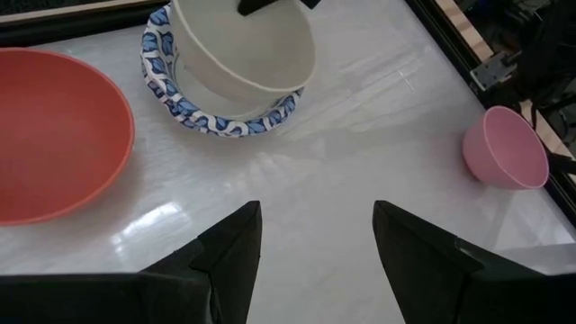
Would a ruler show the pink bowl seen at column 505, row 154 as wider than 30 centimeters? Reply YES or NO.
NO
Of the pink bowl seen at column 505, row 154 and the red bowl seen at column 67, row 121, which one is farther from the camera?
the pink bowl
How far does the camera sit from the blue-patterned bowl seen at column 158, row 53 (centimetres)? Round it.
about 31 centimeters
